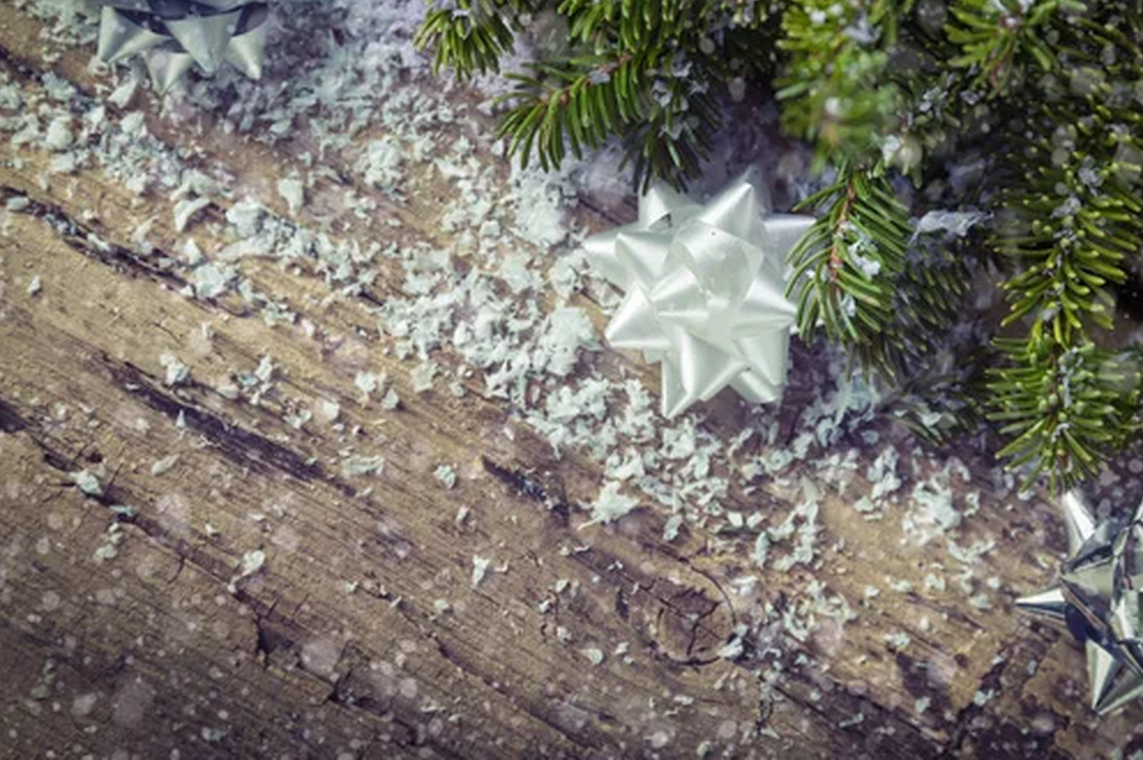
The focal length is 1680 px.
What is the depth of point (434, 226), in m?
0.369
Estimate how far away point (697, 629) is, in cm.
37.1
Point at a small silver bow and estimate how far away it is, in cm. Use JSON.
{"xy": [704, 291], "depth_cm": 33.5}
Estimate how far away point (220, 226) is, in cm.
36.4
